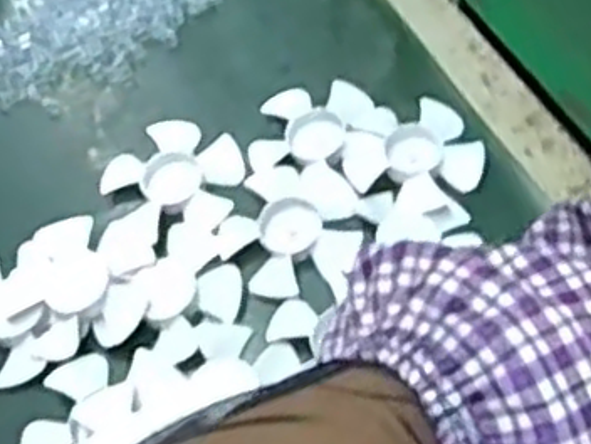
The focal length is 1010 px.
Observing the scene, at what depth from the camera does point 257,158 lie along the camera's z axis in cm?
54.3

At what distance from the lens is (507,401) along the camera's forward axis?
0.26 metres

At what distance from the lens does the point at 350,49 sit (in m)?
0.58

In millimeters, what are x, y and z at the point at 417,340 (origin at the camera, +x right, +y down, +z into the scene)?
(33, 32, 274)

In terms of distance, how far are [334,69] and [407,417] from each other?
337 mm

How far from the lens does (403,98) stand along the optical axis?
55.0 centimetres

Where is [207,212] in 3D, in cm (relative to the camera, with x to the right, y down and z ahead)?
(-4.4, -0.5, 53.1)

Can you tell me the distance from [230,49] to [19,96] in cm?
12.3

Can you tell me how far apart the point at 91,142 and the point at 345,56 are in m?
0.15

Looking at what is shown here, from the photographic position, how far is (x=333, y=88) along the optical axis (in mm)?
557

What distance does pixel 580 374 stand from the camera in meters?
0.26

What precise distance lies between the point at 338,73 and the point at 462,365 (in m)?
0.33

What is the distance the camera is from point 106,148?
1.876 ft

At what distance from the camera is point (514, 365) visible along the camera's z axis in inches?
10.13

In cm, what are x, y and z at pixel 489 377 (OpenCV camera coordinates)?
(5.0, 4.0, 26.0)

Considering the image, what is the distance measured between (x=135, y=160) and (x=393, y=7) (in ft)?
0.56

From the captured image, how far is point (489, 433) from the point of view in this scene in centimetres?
26.0
